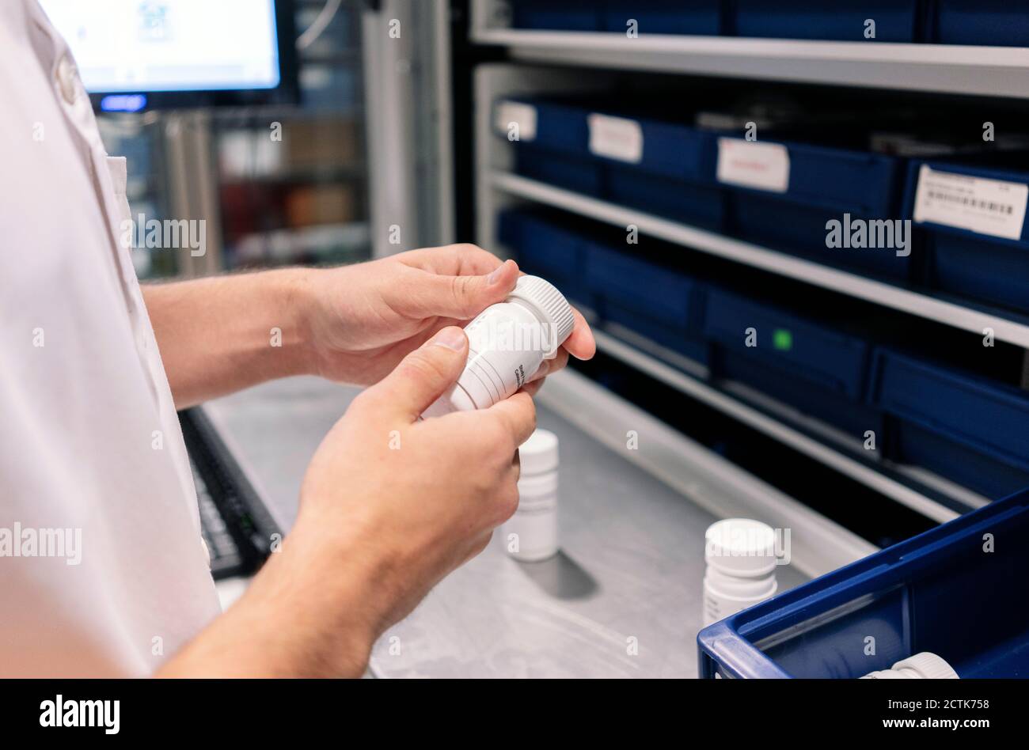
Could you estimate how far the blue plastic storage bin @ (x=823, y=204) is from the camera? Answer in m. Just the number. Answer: 1.478
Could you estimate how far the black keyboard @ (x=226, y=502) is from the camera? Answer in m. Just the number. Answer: 1.590
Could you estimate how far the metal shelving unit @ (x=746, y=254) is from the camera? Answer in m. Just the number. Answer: 1.597
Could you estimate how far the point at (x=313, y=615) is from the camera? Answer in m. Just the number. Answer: 1.043
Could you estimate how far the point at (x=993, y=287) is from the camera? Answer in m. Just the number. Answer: 1.348
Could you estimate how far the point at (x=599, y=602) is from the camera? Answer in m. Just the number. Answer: 1.491
